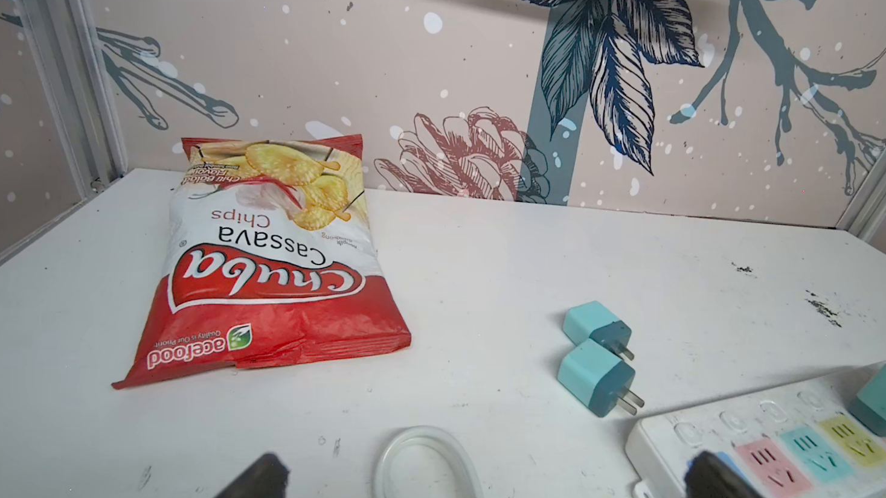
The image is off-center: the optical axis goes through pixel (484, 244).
camera frame (x right, y down, z forward): where is the white power strip relative to the fingertip point, in cm?

(21.7, 8.5, 17.5)

Measured from the gripper fingertips, where does the teal plug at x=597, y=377 sit? Use cm and the camera axes x right, y down, z forward, and give x, y, z.

(8.5, 4.5, 20.8)

